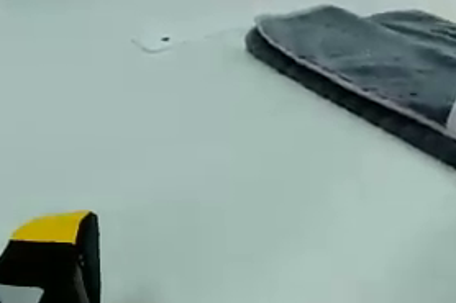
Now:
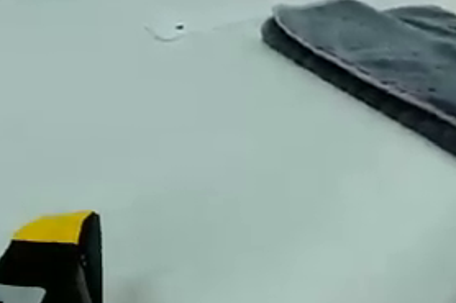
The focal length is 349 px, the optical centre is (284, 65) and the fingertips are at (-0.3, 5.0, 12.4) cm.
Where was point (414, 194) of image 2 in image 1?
[396, 197]
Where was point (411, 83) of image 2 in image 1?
[392, 89]
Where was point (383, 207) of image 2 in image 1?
[365, 211]
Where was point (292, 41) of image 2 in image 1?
[275, 51]
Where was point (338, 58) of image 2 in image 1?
[320, 66]
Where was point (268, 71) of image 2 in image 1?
[251, 80]
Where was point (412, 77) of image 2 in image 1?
[394, 83]
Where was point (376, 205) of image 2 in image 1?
[359, 209]
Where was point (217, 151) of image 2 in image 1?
[203, 160]
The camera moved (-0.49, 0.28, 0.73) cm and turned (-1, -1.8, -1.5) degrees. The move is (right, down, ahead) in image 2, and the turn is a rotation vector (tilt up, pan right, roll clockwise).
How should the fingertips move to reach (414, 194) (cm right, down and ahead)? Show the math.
Match in image 1: (396, 197)
Lens distortion: too large to triangulate
Estimated depth ≈ 18.8 cm
Right of the camera ≈ 7.7 cm
Down from the camera ≈ 7.7 cm
From the fingertips = (right, down, depth) - fingertips = (7.7, 7.7, 18.8) - (-0.3, 5.0, 12.4) = (8.0, 2.7, 6.4) cm
Between the fingers? no
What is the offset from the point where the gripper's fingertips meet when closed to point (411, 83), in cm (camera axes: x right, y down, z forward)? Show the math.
Match in image 1: (392, 89)
Lens distortion: small
Without the rotation = (392, 89) rotated by (1, 1.8, 1.5) degrees = (403, 86)
Parallax in x = 403 - 411 = -8 px, too small to triangulate
Estimated depth ≈ 27.5 cm
Right of the camera ≈ 10.5 cm
Down from the camera ≈ 1.6 cm
From the fingertips = (right, down, depth) - fingertips = (10.5, 1.6, 27.5) - (-0.3, 5.0, 12.4) = (10.8, -3.4, 15.1) cm
Between the fingers? no
